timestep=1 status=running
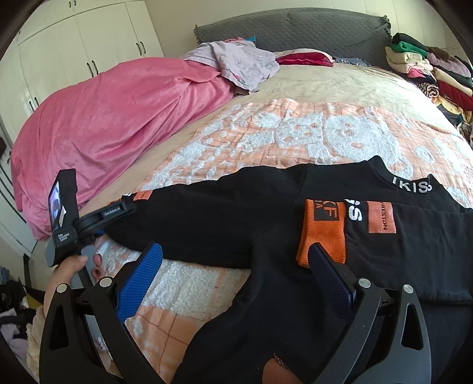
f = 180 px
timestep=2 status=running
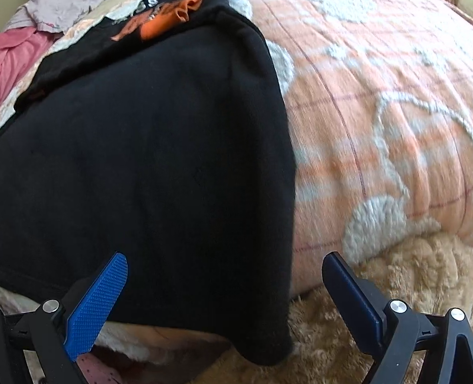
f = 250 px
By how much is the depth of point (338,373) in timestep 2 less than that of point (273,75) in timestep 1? 77.1 cm.
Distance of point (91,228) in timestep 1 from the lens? 16.8 cm.
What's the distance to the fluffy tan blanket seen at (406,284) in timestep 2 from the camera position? 9.9 cm.
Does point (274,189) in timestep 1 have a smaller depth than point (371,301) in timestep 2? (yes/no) No.
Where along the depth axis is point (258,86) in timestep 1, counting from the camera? 73.1 cm.
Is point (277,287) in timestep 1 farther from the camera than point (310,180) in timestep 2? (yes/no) Yes.
